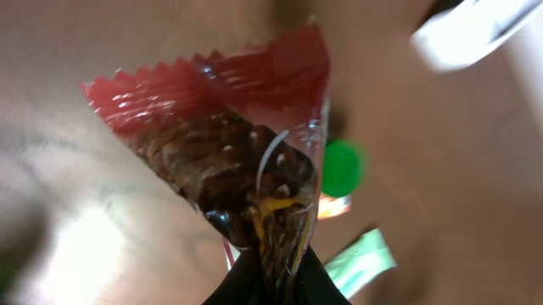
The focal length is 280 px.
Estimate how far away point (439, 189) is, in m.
0.462
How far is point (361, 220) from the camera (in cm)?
42.1
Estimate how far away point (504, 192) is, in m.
0.526
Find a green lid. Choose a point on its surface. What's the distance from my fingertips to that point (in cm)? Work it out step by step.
Where the fingertips would meet: pixel (270, 250), depth ≈ 9.5 cm
Green lid: pixel (344, 170), depth ≈ 35.3 cm
Forward = object depth - fingertip depth = 35.3 - 9.5 = 25.8 cm
Right of the fingertips ≈ 9.1 cm
Down from the fingertips ≈ -1.1 cm
Distance = sqrt(forward^2 + right^2 + down^2) = sqrt(25.8^2 + 9.1^2 + (-1.1)^2) = 27.4 cm
